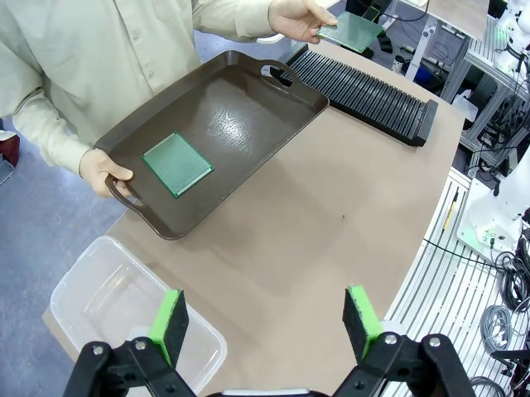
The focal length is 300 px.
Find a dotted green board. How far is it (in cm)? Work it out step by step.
Location: (179, 165)
Opposite edges: (159, 178), (194, 149)
Size in the image = sqrt((194 - 159)^2 + (178 - 149)^2) = 45 px
Physical size ≈ 8.3 cm
Distance from the camera = focal length * physical size / size in the image = 300 * 8.3 / 45 = 55.3 cm
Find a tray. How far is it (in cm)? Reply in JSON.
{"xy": [233, 111], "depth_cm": 57.4}
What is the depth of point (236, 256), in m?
0.60
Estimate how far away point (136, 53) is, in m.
0.52
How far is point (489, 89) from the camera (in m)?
1.63
